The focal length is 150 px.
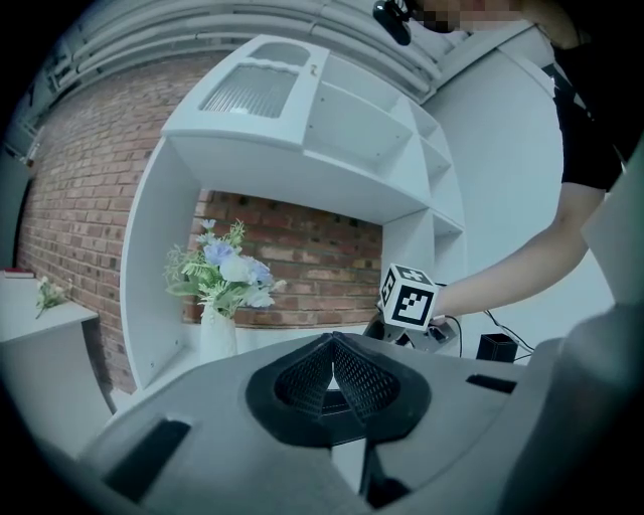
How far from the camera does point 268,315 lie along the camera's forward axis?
1.612 feet

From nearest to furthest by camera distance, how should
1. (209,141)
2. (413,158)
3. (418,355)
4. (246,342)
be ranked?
1. (418,355)
2. (209,141)
3. (246,342)
4. (413,158)

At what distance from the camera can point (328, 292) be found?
22.67 inches

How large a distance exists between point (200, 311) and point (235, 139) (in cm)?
51.1

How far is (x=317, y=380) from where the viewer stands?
8.1 centimetres

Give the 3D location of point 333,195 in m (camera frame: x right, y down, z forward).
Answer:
(0.024, -0.176, 0.417)

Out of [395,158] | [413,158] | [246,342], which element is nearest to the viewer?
[246,342]

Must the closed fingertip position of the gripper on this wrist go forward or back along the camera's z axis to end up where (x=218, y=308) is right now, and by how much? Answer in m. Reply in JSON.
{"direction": "forward", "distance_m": 0.096}

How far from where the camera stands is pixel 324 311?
56.5 cm

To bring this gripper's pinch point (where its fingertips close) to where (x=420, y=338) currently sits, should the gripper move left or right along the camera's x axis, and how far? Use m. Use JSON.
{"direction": "right", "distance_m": 0.140}

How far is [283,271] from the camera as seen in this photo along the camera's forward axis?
1.708 ft

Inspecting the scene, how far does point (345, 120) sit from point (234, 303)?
2.063 feet

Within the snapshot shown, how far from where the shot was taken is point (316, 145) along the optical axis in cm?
52.6

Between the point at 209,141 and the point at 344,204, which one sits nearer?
the point at 209,141

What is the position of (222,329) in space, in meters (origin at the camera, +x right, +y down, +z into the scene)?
(-0.165, 0.117, 0.205)

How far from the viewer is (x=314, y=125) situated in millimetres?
457

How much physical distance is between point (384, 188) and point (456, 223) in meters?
0.372

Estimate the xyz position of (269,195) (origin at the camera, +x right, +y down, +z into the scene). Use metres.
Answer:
(-0.174, -0.192, 0.438)

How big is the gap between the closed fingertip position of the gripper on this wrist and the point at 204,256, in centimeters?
19.7

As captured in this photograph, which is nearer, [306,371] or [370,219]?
[306,371]

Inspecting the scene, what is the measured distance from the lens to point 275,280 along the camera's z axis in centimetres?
50.9

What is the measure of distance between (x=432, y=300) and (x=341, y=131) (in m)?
0.619

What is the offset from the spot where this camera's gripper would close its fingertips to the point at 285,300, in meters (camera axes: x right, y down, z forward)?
(-0.149, 0.099, 0.406)

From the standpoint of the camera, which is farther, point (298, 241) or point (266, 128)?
point (298, 241)

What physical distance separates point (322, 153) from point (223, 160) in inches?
15.56

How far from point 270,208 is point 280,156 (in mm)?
271

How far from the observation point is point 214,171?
30.2 cm
